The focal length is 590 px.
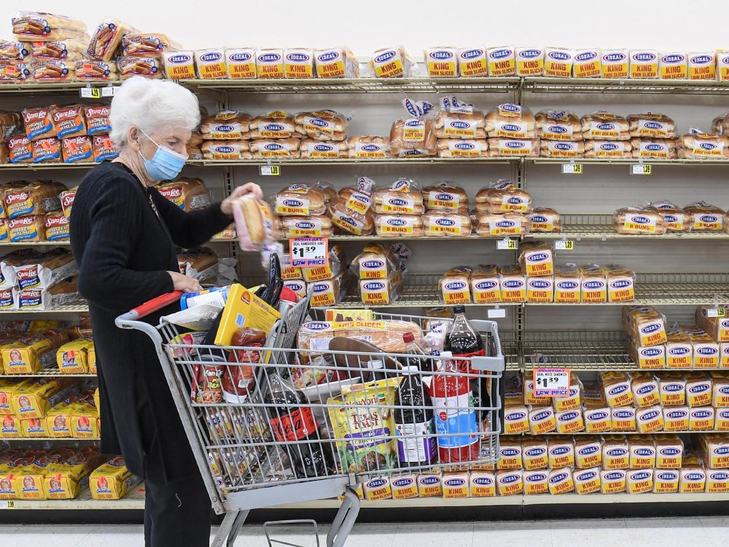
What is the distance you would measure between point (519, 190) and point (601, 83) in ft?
2.07

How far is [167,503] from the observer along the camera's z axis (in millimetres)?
1836

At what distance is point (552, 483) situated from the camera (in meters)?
3.02

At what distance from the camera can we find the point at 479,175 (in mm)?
3278

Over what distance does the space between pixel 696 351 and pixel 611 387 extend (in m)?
0.44

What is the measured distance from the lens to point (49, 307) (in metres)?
3.04

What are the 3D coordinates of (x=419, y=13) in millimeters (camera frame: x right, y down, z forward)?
(306, -1451, 3266)

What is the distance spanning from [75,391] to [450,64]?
8.90ft

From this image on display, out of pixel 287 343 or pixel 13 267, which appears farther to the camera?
pixel 13 267

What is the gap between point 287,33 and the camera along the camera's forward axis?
3346mm

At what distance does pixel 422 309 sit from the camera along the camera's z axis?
125 inches

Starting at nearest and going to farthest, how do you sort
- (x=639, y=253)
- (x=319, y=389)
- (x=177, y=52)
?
(x=319, y=389), (x=177, y=52), (x=639, y=253)

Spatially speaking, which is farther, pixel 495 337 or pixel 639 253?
pixel 639 253

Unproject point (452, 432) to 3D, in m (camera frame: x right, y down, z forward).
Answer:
(0.24, 0.44, 1.61)

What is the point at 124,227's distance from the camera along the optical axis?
1.71m

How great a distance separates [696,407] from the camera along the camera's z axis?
298cm

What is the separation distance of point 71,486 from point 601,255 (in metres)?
3.17

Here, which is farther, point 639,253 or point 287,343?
point 639,253

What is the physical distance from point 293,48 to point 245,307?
1865 millimetres

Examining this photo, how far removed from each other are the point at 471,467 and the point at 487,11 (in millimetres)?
2468

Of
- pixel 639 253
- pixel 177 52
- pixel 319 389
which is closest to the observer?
pixel 319 389

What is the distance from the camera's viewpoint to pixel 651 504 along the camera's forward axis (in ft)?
9.83

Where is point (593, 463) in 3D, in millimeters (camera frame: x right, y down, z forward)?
(1197, 990, 3030)
